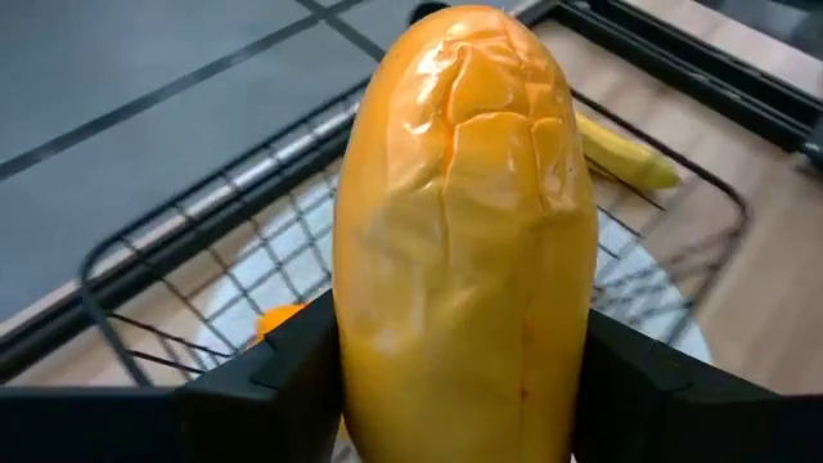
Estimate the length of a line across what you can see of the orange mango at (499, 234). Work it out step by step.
True size ≈ 4.9 cm
Opposite edges: (333, 234), (597, 234)
Size in pixels = 597 - 333 = 264 px
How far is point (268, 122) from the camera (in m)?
1.592
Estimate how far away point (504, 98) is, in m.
0.070
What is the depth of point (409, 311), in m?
0.068
